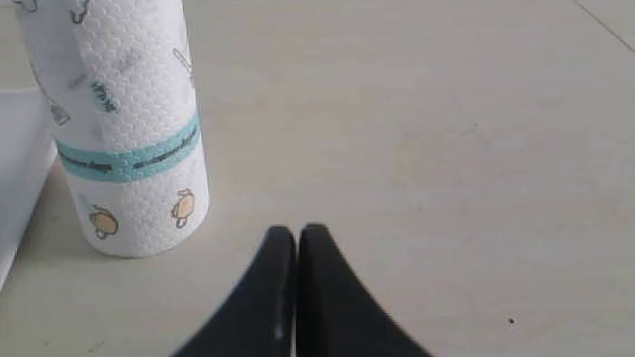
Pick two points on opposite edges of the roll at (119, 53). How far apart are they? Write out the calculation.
True size: about 7.7 cm
Edges: (32, 67), (187, 44)
Apparent size = sqrt((187 - 32)^2 + (67 - 44)^2) = 157 px
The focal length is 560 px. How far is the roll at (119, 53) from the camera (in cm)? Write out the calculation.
Distance from the camera = focal length * true size / apparent size = 560 * 7.7 / 157 = 27.5 cm
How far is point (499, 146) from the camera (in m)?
0.424
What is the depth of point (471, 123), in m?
0.450
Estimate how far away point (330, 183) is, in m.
0.395
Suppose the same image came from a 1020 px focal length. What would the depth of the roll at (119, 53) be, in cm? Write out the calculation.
Distance from the camera = focal length * true size / apparent size = 1020 * 7.7 / 157 = 50.0 cm
